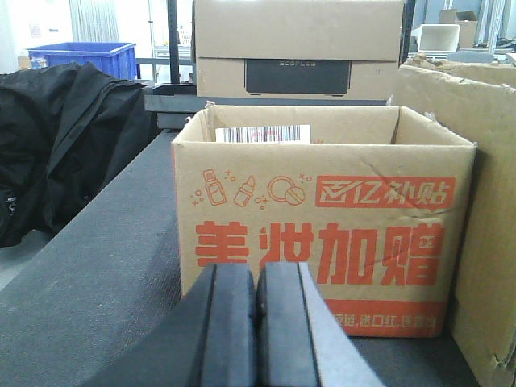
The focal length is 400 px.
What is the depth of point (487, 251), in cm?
26.3
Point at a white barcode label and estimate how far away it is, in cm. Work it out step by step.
Pixel: (278, 133)
Endpoints: (215, 134), (310, 134)
Size in the image = 310 − 215 = 95 px
True size ≈ 9.6 cm
Distance from the camera = focal length × true size ÷ size in the image = 400 × 9.6 ÷ 95 = 40.4 cm
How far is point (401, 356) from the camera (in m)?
0.303
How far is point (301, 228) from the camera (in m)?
0.282
